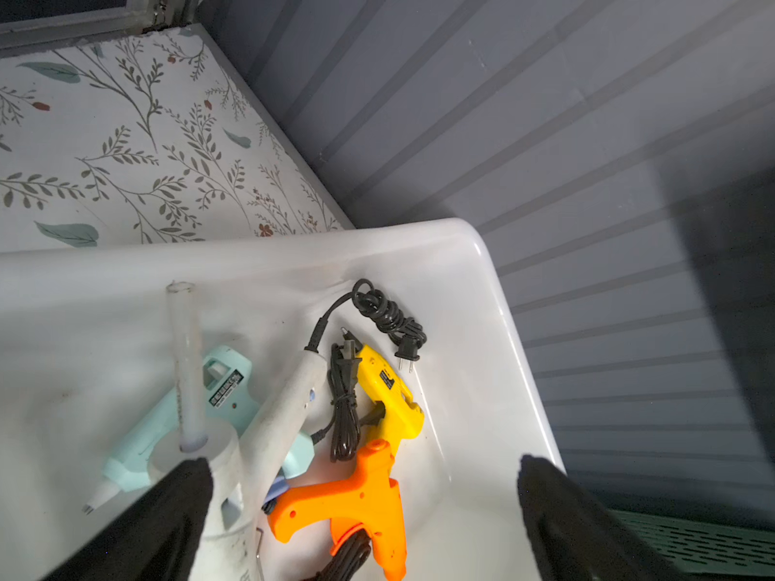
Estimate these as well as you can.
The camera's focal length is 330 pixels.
Q: Move the end effector until it points at the orange glue gun at 362,503 — how far in each direction, sideways and vertical? I need it in centimeters.
A: Shift 0.2 centimeters right and 17.5 centimeters down.
Q: Tell the distance of the fingers tips to the pale blue glue gun at 226,366. I need it in centimeters.
A: My estimate: 17.3 centimeters.
Q: Would a 8 centimeters advance of the TCP along its approach vector fall short of the orange glue gun at 362,503?
A: yes
